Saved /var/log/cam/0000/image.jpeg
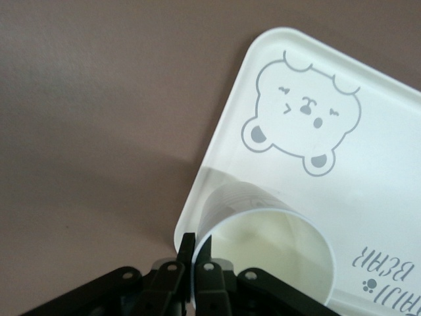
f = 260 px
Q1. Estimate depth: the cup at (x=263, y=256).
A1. 20.6 centimetres

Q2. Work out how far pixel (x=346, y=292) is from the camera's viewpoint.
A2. 25.8 centimetres

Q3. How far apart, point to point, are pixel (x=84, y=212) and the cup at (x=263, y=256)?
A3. 15.8 centimetres

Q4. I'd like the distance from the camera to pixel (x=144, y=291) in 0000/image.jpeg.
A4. 9.7 centimetres

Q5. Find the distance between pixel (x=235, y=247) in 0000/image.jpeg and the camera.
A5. 22.4 centimetres

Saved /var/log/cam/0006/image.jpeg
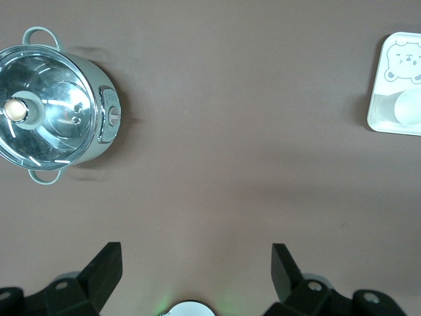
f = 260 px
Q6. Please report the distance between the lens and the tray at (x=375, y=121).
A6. 59.8 centimetres

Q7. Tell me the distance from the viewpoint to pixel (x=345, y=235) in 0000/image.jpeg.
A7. 24.8 centimetres

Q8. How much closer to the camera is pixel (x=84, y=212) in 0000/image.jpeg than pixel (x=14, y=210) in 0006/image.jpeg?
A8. 46.0 centimetres

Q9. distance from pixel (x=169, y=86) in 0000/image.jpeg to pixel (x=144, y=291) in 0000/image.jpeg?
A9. 16.3 centimetres

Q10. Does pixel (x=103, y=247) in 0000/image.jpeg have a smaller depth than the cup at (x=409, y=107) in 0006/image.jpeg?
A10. yep

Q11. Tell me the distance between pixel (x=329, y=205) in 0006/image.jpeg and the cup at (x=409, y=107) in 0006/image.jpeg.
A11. 28.1 centimetres

